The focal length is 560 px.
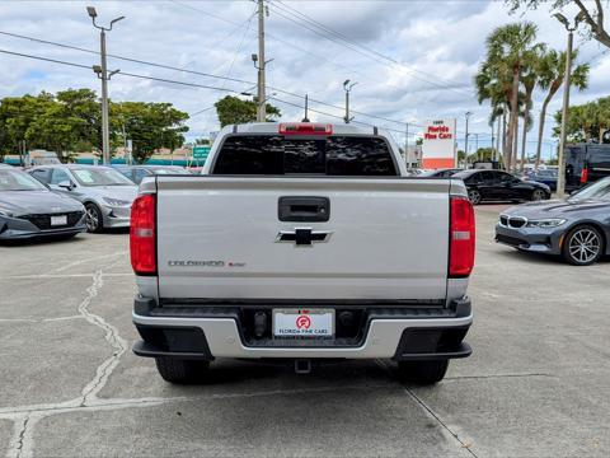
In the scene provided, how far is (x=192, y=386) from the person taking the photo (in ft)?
13.0

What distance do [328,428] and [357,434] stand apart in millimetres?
184

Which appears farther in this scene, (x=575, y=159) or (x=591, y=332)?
(x=575, y=159)

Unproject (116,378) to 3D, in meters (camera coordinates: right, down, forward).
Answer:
(-1.36, 1.08, 4.09)

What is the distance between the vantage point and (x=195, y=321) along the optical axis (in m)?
2.96

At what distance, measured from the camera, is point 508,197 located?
22883 millimetres

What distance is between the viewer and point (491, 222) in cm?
1594

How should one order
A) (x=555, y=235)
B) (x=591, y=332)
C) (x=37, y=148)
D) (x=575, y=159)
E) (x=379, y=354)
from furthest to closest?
(x=37, y=148) > (x=575, y=159) > (x=555, y=235) > (x=591, y=332) > (x=379, y=354)

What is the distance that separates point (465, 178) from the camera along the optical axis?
22.1 m

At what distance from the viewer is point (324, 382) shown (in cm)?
403

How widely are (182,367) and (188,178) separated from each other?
4.79 feet

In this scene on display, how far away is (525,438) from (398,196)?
61.1 inches

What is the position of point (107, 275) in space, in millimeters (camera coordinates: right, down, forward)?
(-2803, 659, 8029)

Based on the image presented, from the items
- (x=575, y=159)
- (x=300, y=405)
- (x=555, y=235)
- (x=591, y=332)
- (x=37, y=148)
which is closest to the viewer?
(x=300, y=405)

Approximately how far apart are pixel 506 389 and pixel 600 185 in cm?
726

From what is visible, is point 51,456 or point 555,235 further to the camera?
point 555,235

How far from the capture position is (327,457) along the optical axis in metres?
2.94

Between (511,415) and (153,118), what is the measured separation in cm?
6920

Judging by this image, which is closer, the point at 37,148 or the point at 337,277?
the point at 337,277

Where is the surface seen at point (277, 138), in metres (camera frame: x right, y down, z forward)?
(-0.22, -0.72, 4.48)

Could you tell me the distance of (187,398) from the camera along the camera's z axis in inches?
147

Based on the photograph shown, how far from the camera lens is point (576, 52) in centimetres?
3674

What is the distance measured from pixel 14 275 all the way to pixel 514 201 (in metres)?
20.3
